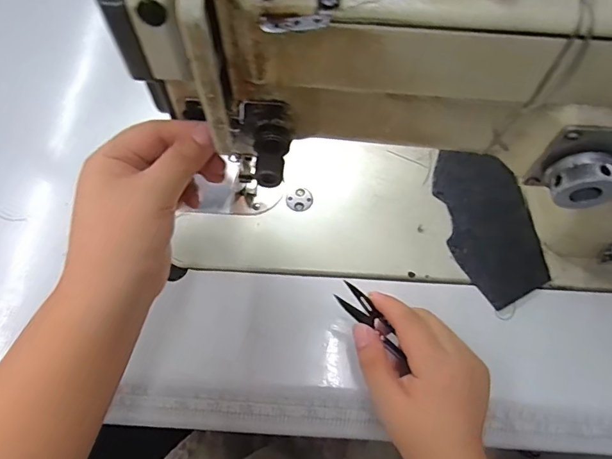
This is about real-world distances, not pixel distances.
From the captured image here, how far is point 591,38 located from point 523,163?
0.330 ft

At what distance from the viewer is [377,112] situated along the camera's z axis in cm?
27.2

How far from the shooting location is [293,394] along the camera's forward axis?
1.145ft

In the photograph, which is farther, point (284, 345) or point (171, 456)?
point (171, 456)

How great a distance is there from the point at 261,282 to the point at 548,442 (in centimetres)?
25.7

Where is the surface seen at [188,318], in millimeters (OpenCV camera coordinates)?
(-97, 74, 375)

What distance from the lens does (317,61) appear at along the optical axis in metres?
0.23

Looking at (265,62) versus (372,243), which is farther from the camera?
(372,243)

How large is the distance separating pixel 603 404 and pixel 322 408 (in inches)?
8.51

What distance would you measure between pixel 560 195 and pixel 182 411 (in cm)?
31.0

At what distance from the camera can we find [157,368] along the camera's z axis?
1.190 feet

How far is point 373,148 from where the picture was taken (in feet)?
1.46

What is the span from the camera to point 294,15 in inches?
8.07

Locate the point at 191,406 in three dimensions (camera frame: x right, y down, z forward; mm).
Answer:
(-91, 140, 359)

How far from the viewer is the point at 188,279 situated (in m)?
0.39

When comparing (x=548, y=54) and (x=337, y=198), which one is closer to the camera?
(x=548, y=54)

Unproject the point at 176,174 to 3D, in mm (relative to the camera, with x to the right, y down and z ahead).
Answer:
(-73, -31, 257)

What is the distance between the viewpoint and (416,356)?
306mm

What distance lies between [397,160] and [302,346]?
0.656ft

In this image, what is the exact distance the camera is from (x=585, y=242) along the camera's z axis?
379 mm

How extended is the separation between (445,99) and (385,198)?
0.567 ft

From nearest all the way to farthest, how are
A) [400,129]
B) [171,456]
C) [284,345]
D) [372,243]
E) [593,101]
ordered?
1. [593,101]
2. [400,129]
3. [284,345]
4. [372,243]
5. [171,456]

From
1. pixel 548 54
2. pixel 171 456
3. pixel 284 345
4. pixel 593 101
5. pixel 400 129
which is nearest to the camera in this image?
pixel 548 54
